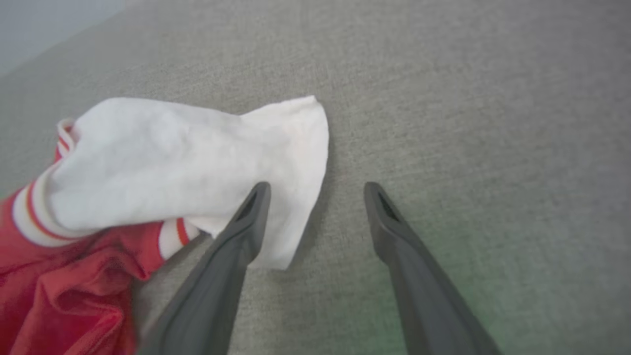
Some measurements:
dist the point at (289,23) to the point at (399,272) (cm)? 15.9
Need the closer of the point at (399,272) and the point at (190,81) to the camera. point at (399,272)
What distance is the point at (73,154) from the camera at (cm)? 8.8
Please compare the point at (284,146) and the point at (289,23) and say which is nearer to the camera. point at (284,146)
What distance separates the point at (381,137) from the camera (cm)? 11.2
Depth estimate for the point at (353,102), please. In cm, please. 12.2
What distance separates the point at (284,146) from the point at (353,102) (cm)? 4.2
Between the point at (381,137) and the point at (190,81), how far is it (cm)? 12.9
